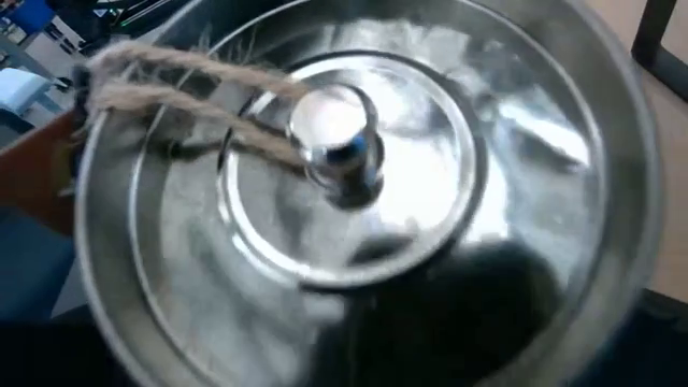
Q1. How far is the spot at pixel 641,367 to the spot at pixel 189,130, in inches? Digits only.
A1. 5

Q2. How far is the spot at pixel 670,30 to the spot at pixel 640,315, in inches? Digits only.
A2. 6

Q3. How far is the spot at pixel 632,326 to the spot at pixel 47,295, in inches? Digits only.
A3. 41

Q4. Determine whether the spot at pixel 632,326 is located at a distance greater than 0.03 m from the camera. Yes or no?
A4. Yes

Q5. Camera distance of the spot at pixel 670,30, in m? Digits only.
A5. 0.15

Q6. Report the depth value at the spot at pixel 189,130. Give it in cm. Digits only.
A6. 10

